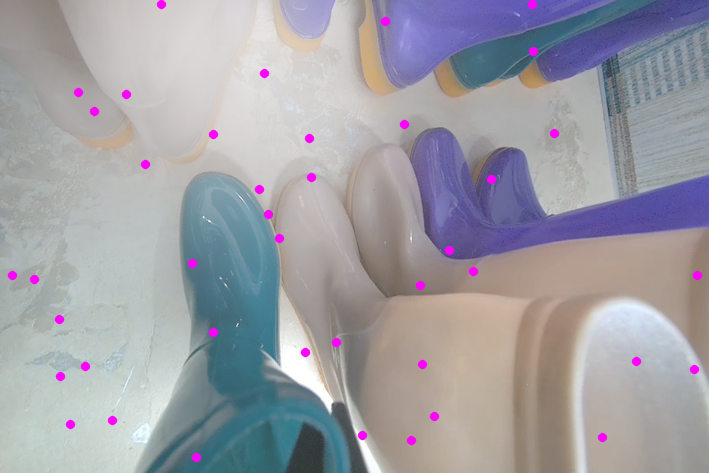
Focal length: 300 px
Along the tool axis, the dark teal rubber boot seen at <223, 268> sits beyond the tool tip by 16.1 cm.
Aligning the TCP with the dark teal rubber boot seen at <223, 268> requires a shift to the left.
